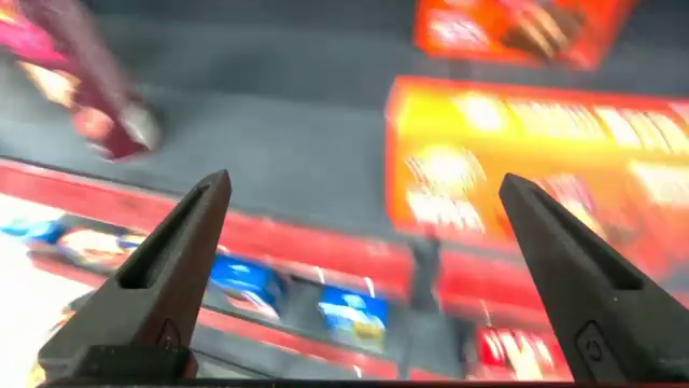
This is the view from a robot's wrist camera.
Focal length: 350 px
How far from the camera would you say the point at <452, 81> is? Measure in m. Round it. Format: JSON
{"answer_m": 0.39}
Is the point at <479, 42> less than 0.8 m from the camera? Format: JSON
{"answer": true}
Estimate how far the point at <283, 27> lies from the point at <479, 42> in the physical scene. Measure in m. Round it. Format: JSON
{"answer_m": 0.26}
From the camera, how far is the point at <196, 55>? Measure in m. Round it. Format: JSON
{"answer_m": 0.47}
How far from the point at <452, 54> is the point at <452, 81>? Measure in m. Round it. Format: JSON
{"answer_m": 0.05}
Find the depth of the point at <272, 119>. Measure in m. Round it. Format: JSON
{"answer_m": 0.37}
